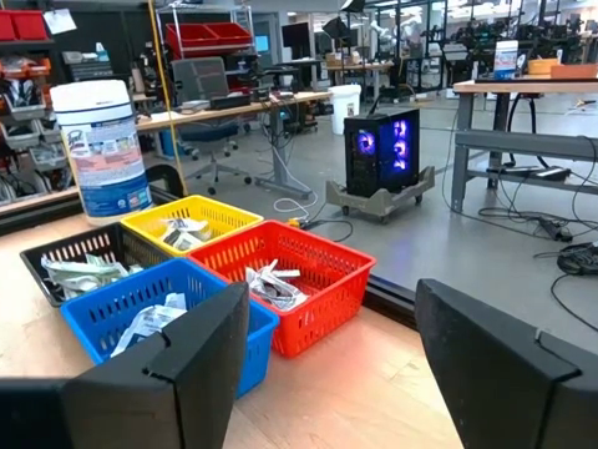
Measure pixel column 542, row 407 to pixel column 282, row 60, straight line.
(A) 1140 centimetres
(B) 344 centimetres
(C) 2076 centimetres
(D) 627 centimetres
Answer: D
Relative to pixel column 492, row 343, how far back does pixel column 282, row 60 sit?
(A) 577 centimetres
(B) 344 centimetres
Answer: A
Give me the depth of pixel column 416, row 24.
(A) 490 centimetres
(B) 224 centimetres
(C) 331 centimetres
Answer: A
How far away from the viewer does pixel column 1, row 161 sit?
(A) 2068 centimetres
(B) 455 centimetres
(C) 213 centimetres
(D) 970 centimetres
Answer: C
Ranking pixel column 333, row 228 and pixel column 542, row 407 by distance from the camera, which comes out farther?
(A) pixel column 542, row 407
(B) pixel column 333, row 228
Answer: B
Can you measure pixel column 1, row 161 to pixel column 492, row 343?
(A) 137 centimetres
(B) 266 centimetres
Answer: B
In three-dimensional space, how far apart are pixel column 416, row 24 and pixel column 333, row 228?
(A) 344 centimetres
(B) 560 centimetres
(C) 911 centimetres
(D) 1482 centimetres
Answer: A
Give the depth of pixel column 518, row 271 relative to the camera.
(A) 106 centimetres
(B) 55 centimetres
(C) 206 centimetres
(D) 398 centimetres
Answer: C
